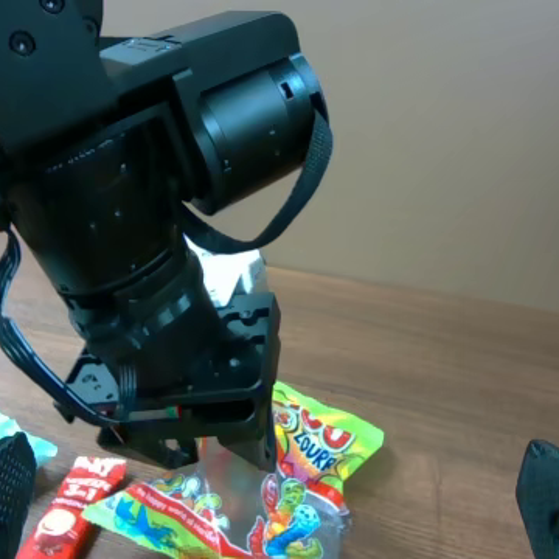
- How much more forward travel do the fingers need to be level with the candy bag at (221, 510)? Roughly is fine.
- 12 cm
- What's the planar correction from the current tool axis to the red stick sachet? Roughly is fine.
- 12 cm left / 16 cm down
- How far across, left or right, is the candy bag at (221, 510) from the jaws? Roughly is fine.
- 3 cm left
